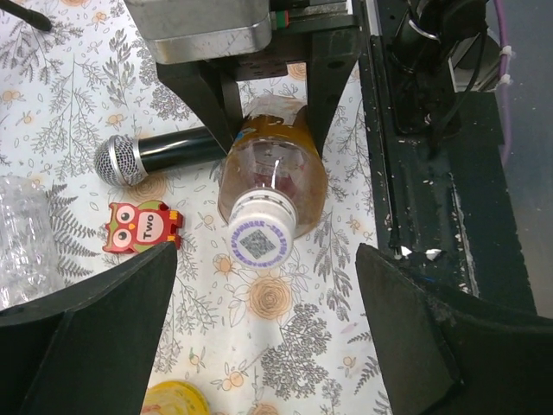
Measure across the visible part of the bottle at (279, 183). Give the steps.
Physical span ≈ 5.6 cm
Opposite edges: (221, 175), (326, 191)
Apparent span = sqrt((326 - 221)^2 + (191 - 175)^2) = 106 px
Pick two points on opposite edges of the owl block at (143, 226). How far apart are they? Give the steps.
Physical span ≈ 7.1 cm
Opposite edges: (107, 229), (182, 224)
Apparent span = sqrt((182 - 107)^2 + (229 - 224)^2) = 75 px
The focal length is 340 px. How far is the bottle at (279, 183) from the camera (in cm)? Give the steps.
Depth = focal length * physical span / apparent span = 340 * 5.6 / 106 = 18.0 cm
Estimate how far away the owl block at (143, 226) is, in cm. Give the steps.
Depth = focal length * physical span / apparent span = 340 * 7.1 / 75 = 32.2 cm
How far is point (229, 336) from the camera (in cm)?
31.4
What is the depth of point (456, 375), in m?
0.071
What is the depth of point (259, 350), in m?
0.311
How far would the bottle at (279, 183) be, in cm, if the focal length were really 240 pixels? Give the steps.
Depth = focal length * physical span / apparent span = 240 * 5.6 / 106 = 12.7 cm
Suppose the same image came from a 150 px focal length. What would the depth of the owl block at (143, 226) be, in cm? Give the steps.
Depth = focal length * physical span / apparent span = 150 * 7.1 / 75 = 14.2 cm
